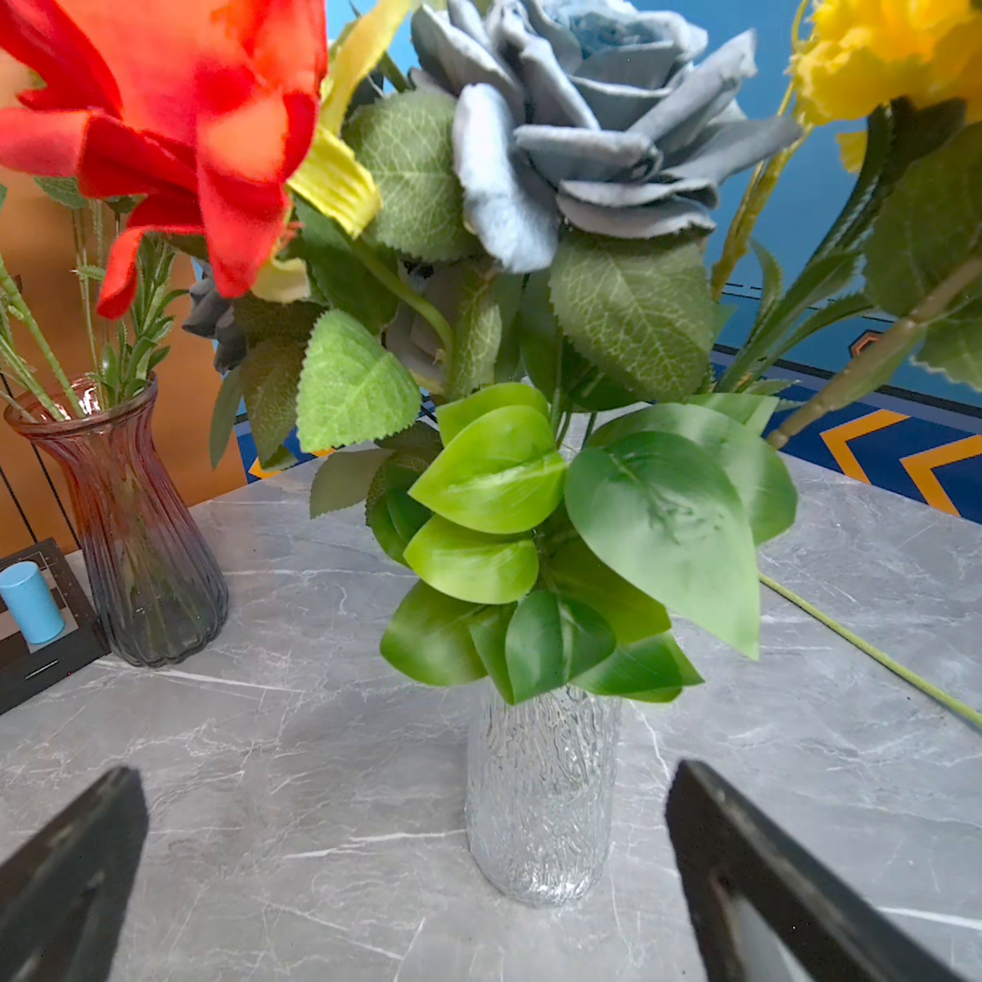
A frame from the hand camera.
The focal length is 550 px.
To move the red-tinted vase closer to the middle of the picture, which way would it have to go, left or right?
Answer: right
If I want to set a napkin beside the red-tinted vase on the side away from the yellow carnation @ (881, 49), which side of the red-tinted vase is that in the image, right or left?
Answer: left
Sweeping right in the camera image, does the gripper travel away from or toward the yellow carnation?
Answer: toward
